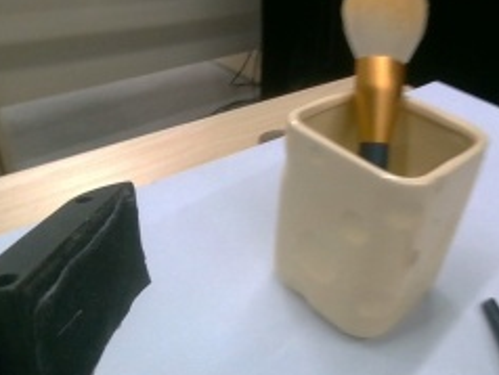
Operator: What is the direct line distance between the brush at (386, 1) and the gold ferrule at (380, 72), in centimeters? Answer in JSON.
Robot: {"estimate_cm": 3.5}
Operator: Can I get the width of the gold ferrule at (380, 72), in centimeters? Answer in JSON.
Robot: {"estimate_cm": 2.3}
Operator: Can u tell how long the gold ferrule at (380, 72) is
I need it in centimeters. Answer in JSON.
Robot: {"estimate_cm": 4.4}
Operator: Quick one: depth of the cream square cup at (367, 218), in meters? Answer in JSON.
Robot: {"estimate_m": 0.201}
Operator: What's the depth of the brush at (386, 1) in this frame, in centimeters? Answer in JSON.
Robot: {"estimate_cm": 23.0}
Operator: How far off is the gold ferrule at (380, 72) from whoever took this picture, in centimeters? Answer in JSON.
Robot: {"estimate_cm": 23.9}
